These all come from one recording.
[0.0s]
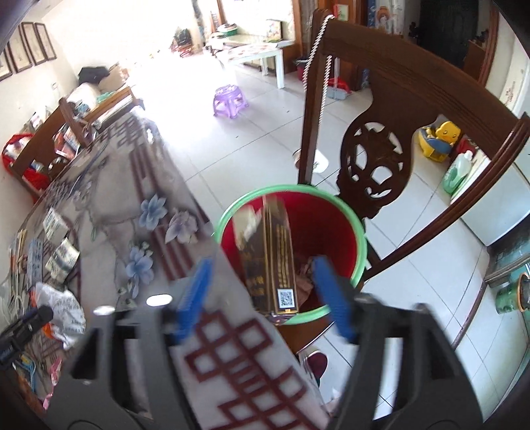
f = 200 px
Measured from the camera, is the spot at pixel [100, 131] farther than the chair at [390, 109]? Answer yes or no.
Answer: yes
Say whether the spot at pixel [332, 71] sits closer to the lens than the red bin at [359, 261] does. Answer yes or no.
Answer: no
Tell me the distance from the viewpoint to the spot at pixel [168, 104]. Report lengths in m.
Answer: 2.05m
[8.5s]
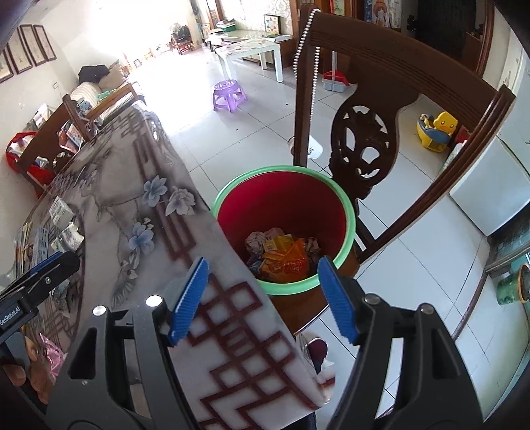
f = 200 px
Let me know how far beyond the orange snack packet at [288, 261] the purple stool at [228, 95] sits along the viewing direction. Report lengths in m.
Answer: 1.15m
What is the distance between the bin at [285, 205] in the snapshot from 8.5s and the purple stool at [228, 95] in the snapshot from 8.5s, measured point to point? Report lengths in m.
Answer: 1.52m
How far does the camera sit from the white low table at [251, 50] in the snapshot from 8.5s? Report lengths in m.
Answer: 1.48m
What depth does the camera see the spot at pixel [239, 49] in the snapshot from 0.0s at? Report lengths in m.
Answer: 1.68m
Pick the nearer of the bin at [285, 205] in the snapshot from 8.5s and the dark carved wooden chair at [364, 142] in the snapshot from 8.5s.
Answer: the dark carved wooden chair
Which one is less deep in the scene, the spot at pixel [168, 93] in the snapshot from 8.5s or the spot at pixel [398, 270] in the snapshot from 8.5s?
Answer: the spot at pixel [398, 270] in the snapshot from 8.5s
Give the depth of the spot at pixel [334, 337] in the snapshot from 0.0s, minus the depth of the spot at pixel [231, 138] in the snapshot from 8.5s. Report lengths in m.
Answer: -0.72m
